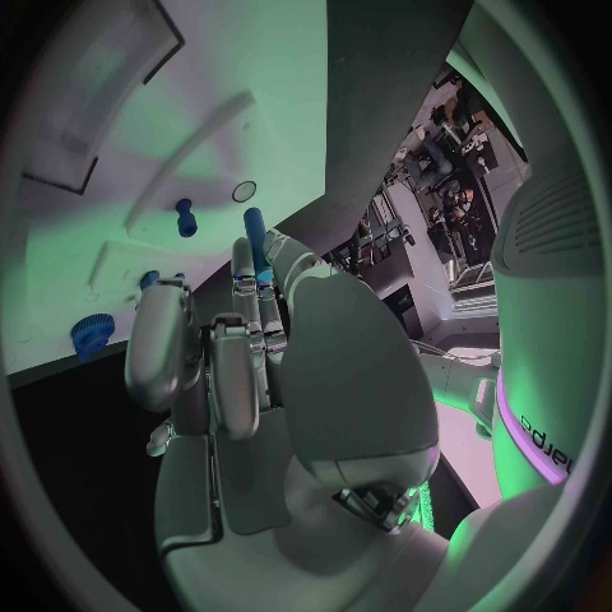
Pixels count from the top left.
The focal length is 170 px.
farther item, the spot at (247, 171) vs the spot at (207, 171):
spot at (247, 171)
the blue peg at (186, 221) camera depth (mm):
93
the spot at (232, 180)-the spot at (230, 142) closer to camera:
spot at (230, 142)
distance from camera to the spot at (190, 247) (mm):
148
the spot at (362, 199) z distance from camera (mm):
319
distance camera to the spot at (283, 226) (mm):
252
